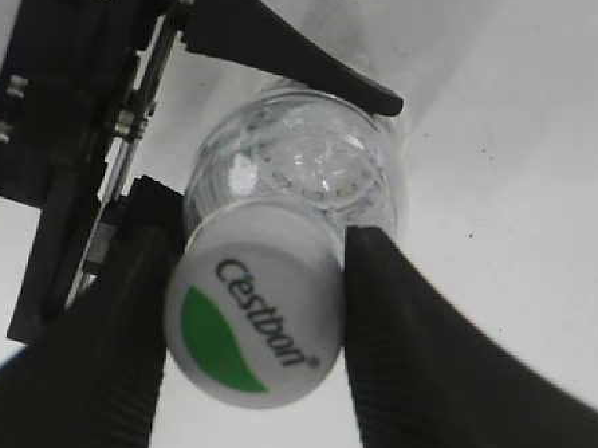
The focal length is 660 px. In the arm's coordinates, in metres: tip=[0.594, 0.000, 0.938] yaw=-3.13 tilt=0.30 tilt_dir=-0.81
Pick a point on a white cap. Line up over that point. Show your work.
White cap: at (255, 307)
Spot straight below the gripper: (258, 278)
Gap right in the picture ≈ 0.003 m
Gap up in the picture ≈ 0.002 m
Picture right, in the arm's axes = (cos(yaw), sin(yaw)) = (cos(-3.13), sin(-3.13)) = (-1.000, -0.012)
Picture up, in the arm's axes = (-sin(yaw), cos(yaw)) = (0.012, -1.000)
Move = gap right × picture right + gap up × picture up = 0.003 × (-1.000, -0.012) + 0.002 × (0.012, -1.000) = (-0.003, -0.002) m
Goal = tip + move = (0.594, 0.000) + (-0.003, -0.002) = (0.591, -0.002) m
Distance to move = √((-0.003)² + (-0.002)²) = 0.004 m
Lined up to begin with (within 0.02 m)? 0.004 < 0.02, so yes
